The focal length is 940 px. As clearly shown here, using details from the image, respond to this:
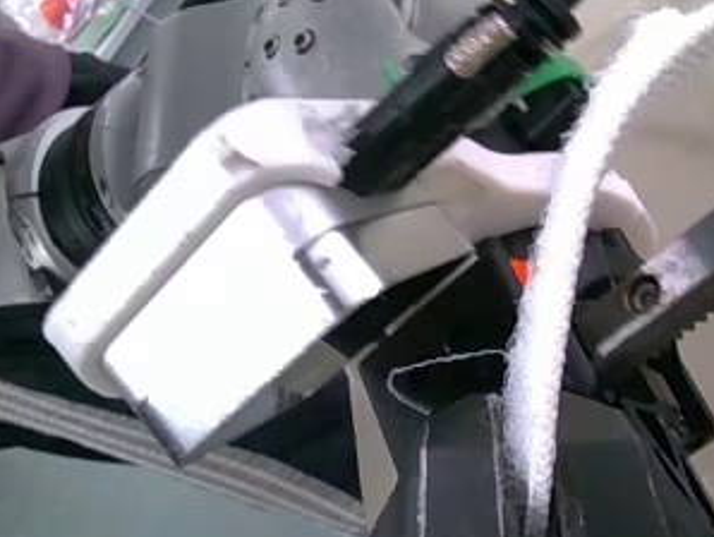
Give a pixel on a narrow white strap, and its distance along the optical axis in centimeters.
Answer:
(619, 80), 10.7 centimeters

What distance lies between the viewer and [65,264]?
29.1 centimetres

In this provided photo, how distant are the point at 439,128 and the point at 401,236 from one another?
1.5cm

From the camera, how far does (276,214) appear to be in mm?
106

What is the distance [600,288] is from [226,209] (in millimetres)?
65

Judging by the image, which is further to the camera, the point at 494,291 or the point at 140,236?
the point at 494,291

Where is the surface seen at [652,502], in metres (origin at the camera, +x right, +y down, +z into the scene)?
(0.023, 0.018, 0.068)

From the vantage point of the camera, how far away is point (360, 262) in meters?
0.105

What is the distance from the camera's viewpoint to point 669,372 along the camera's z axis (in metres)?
0.157

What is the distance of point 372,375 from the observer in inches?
6.03

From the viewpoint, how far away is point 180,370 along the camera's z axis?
11.3cm

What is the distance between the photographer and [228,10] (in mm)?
232

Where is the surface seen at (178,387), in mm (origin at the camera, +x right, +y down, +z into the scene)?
(-21, 14, 113)

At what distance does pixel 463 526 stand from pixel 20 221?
0.253m

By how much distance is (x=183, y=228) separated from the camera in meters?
0.109

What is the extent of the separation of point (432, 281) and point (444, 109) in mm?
44
